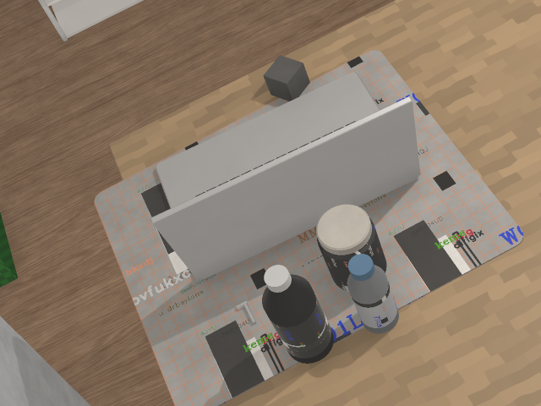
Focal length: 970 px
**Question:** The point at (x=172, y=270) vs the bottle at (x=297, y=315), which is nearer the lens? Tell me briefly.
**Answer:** Should be the bottle at (x=297, y=315).

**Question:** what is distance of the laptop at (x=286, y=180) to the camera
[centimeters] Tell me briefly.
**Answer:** Roughly 121 centimetres.

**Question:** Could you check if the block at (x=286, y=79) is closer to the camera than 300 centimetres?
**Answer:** Yes

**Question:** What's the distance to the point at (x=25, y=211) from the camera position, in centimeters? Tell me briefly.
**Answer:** 287 centimetres, roughly.

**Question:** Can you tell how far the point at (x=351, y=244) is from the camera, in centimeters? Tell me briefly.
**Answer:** About 120 centimetres.

